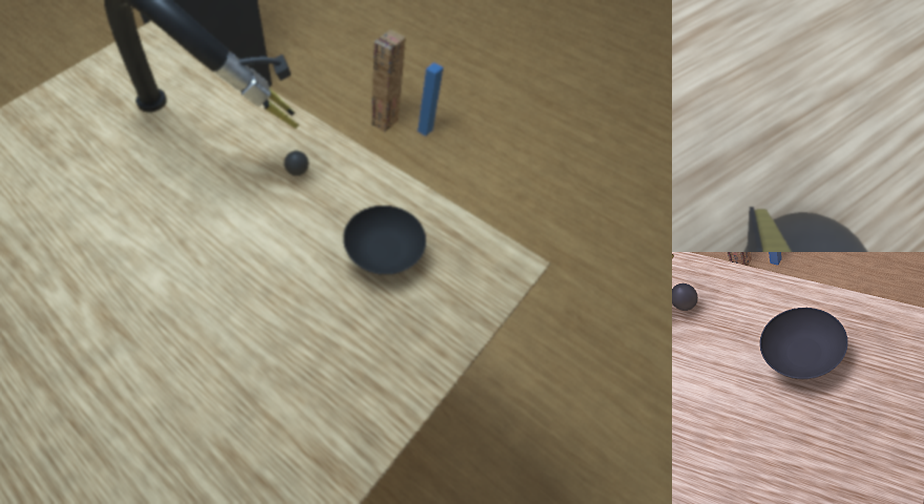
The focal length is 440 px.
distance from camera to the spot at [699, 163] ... 26 centimetres
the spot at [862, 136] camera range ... 30 centimetres
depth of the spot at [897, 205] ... 29 centimetres
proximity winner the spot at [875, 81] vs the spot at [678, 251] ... The spot at [678, 251]
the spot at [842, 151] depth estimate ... 29 centimetres
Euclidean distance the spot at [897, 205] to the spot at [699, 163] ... 12 centimetres
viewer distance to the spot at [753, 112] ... 28 centimetres
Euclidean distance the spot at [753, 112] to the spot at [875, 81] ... 9 centimetres
